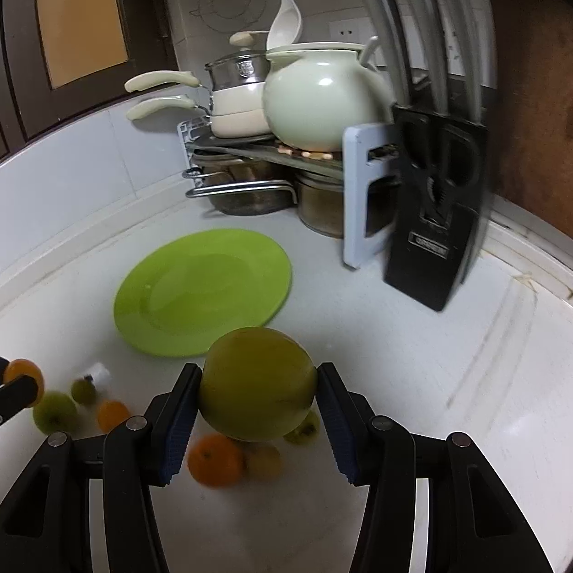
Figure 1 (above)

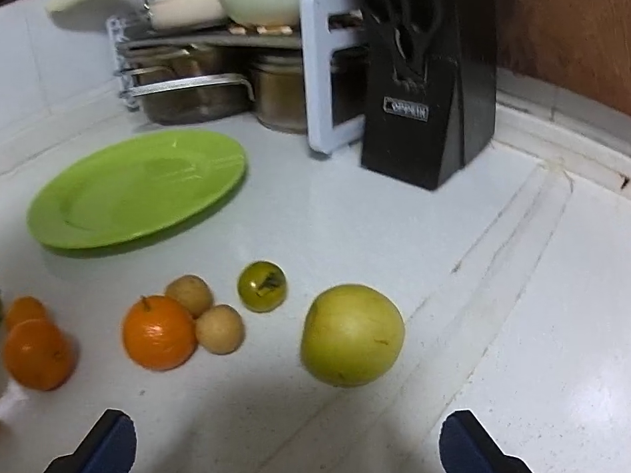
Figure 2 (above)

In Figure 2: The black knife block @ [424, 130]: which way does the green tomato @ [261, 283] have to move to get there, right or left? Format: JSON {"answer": "right"}
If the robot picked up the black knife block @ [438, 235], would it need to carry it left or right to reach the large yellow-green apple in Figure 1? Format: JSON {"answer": "left"}
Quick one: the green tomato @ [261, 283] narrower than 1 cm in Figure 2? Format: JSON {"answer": false}
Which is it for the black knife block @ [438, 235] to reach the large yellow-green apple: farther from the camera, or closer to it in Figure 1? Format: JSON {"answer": "closer"}
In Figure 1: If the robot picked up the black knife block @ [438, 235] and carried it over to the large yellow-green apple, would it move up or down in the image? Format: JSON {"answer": "down"}
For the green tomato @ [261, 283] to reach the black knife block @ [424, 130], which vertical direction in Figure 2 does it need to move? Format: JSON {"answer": "up"}
